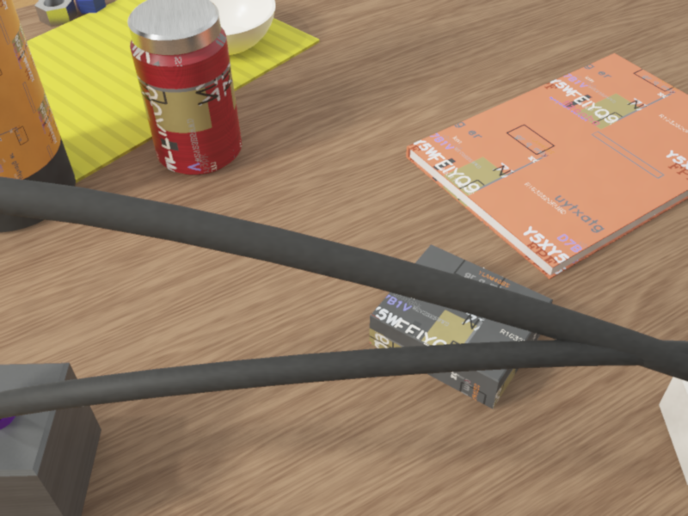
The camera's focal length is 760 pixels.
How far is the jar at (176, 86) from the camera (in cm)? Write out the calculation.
Real size ≈ 6.4 cm
Endpoints: (141, 92), (232, 78)
Size in pixels = √((232 − 141)² + (92 − 78)²) = 92 px
Depth = focal length × real size / size in pixels = 760 × 6.4 / 92 = 52.9 cm
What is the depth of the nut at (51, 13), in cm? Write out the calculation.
Real size ≈ 3.7 cm
Endpoints: (37, 13), (76, 13)
Size in pixels = 76 − 37 = 39 px
Depth = focal length × real size / size in pixels = 760 × 3.7 / 39 = 72.1 cm
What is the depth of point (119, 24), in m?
0.736
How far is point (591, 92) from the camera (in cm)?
62.6
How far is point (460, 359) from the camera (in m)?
0.258
